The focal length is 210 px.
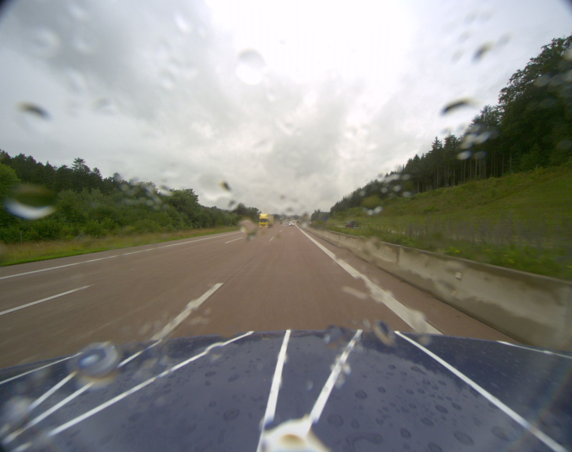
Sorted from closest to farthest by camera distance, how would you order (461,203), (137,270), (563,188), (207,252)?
(137,270)
(207,252)
(563,188)
(461,203)

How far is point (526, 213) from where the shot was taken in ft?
89.5

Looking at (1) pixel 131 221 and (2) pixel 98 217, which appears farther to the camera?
(1) pixel 131 221

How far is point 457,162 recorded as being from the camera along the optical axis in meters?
69.0

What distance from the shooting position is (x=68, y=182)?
76.6 metres

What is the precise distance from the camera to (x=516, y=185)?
38.2 meters

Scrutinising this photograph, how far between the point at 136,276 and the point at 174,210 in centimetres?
4911

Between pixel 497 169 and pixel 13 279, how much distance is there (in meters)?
115

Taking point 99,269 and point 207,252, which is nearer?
point 99,269

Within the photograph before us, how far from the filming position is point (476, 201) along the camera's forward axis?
41.1 metres

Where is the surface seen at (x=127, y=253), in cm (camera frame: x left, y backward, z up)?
(983, -1328, -170)

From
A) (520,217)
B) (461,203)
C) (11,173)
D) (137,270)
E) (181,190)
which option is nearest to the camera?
(137,270)

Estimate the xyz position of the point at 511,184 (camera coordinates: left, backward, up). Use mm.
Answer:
(-41170, -38033, 7619)

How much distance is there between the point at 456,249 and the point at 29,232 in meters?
36.0

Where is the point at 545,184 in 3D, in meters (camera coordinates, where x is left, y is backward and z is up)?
(-41.39, -33.15, 6.70)

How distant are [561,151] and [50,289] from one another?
70.4 m

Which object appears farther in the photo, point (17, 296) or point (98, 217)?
point (98, 217)

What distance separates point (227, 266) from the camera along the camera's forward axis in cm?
841

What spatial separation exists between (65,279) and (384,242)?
10747 millimetres

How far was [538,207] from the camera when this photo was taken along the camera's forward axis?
27.0 metres

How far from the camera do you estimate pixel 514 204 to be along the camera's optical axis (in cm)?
3156

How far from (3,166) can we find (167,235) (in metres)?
17.1

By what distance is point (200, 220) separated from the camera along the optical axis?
60409 millimetres
